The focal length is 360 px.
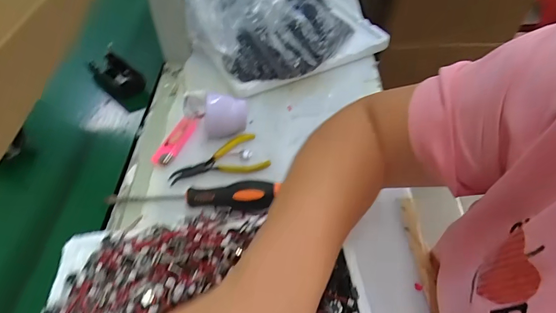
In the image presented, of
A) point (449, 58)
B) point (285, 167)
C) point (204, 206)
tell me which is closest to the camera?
point (204, 206)

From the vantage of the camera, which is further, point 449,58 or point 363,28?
point 449,58

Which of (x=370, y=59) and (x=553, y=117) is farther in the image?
(x=370, y=59)

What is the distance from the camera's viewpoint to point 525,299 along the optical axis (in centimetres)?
20.3

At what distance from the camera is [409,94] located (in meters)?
0.325

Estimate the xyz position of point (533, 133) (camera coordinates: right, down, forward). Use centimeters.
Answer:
(15.4, -1.4, 21.2)

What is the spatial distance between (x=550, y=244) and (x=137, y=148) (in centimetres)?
42.9

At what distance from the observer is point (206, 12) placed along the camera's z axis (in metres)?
0.507

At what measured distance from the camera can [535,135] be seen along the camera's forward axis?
0.211 meters

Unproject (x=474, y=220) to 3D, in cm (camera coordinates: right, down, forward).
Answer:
(15.0, 4.9, 27.1)

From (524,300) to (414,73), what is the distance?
3.452ft

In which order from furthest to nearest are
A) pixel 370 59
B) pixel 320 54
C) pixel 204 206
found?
pixel 370 59
pixel 320 54
pixel 204 206

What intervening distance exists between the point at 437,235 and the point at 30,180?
561 millimetres

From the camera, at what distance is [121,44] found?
902 millimetres

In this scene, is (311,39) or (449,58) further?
(449,58)

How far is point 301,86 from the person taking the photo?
53.7 centimetres

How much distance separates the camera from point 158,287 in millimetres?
279

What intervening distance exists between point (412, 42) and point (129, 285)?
1107 millimetres

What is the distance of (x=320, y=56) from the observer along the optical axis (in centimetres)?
51.5

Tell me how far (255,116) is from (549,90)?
1.115ft

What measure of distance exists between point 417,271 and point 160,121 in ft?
1.233

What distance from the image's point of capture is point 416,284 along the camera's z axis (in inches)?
13.43

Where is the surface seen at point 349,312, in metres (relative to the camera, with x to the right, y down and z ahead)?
(0.060, 0.132, 0.302)
